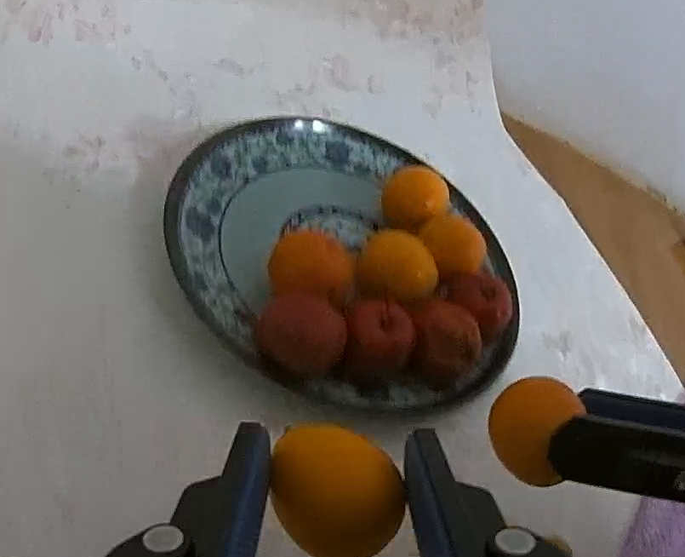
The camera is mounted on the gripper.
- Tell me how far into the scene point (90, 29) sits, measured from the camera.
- 280mm
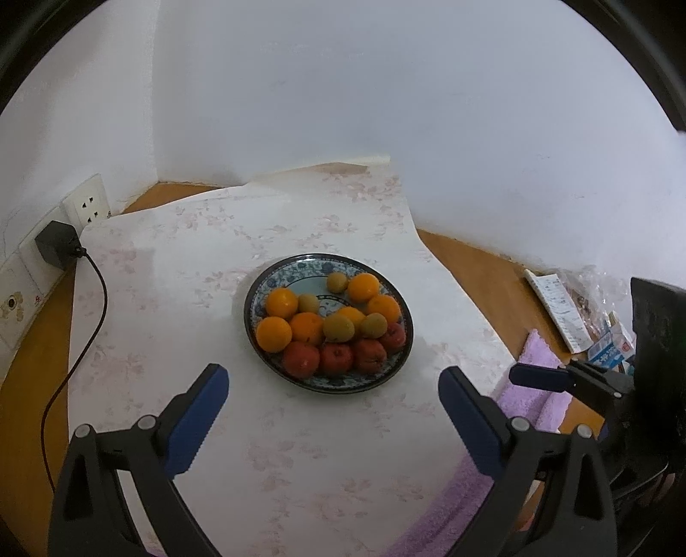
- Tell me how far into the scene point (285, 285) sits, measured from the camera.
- 299mm
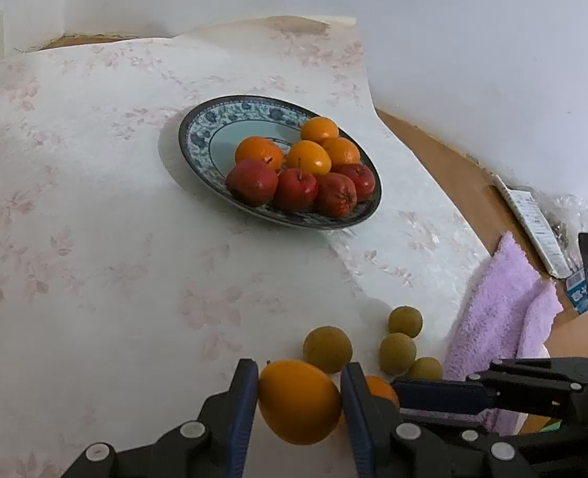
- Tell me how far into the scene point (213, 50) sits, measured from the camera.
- 394mm
